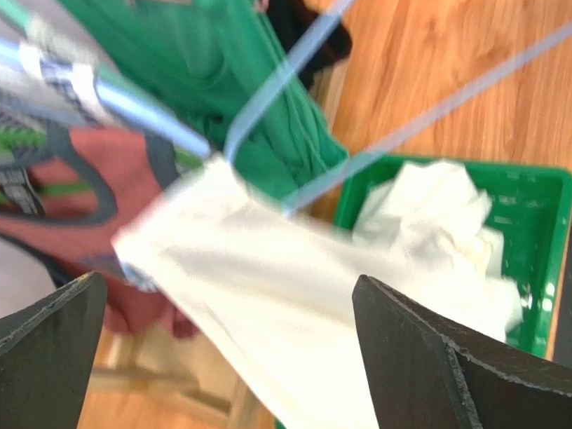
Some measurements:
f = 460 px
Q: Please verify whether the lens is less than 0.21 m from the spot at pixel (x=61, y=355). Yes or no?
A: Yes.
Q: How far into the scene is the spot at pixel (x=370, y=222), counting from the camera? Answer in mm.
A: It's 588 mm away.
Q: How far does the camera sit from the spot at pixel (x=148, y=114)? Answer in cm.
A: It's 26.0 cm away.
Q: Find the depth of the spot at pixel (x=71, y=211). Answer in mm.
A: 395 mm, roughly.
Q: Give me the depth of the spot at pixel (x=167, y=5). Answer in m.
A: The depth is 0.436 m.
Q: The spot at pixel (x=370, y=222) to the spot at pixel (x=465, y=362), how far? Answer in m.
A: About 0.510 m.
